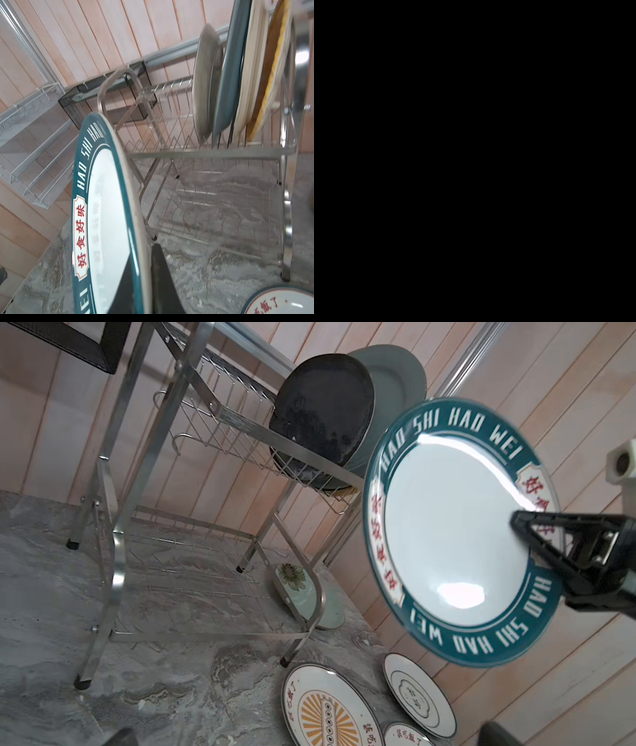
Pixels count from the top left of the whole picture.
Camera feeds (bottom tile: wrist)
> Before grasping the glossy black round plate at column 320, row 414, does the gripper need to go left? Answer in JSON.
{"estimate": false}
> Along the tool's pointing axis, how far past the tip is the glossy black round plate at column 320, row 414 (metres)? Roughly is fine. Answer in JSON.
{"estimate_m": 0.43}
